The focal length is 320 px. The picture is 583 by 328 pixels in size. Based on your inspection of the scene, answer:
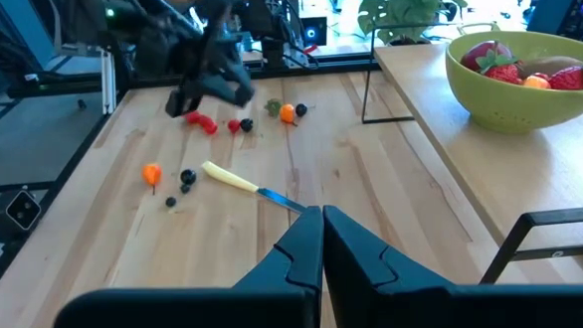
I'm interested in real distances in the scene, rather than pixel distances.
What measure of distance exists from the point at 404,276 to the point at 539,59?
35.1 centimetres

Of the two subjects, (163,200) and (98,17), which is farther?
(163,200)

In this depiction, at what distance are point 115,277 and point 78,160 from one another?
0.935ft

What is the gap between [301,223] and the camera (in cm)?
8.9

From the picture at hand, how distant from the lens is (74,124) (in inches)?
28.70

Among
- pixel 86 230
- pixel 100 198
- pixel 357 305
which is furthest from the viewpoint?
pixel 100 198

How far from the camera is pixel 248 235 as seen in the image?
430 mm

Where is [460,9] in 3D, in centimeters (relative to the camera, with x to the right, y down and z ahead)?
(31.6, -28.9, 59.8)

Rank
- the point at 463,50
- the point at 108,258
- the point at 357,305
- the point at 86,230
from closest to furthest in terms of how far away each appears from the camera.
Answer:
the point at 357,305 < the point at 463,50 < the point at 108,258 < the point at 86,230

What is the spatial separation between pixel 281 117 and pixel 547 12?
1.94 metres

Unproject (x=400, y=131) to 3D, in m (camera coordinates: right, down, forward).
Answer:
(0.202, -0.060, 0.595)

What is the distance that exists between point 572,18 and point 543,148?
6.592 ft

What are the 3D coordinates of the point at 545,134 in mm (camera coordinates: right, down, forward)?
(265, -31, 330)

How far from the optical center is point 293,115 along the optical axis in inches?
24.82

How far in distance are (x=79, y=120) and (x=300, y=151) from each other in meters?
0.54

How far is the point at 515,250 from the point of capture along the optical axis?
0.23m

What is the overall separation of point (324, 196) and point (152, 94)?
506mm

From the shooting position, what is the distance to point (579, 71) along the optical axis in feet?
0.86

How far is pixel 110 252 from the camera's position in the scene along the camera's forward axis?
0.42 meters

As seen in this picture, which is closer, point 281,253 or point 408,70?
point 281,253

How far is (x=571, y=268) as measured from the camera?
0.36 metres

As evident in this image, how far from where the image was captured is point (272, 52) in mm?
765

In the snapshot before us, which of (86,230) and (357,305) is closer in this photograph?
(357,305)
